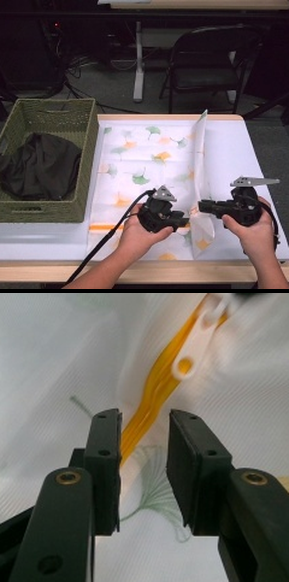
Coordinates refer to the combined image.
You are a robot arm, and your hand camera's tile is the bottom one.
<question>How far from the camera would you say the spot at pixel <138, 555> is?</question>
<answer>It's 14 centimetres away.</answer>
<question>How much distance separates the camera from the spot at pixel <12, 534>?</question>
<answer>The spot at pixel <12, 534> sits about 6 centimetres away.</answer>
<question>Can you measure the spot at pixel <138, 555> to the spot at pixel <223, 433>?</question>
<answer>~7 centimetres</answer>
